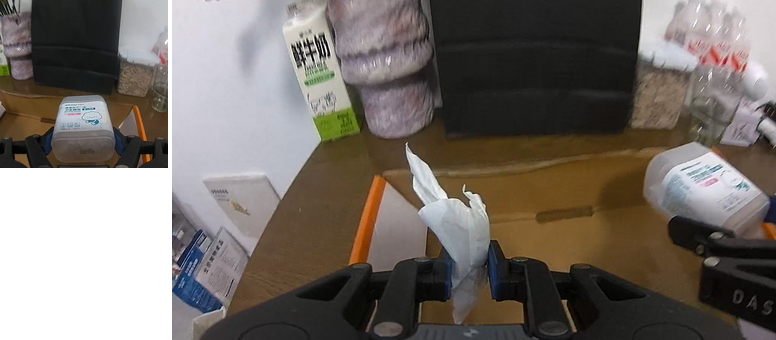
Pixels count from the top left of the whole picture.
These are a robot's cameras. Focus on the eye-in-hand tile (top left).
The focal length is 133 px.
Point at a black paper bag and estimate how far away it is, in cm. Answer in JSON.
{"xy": [76, 41], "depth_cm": 32.2}
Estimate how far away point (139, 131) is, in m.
0.186
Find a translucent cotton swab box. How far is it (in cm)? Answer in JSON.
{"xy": [83, 126], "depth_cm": 11.5}
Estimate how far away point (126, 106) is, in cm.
23.5
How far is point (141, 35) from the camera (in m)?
0.364
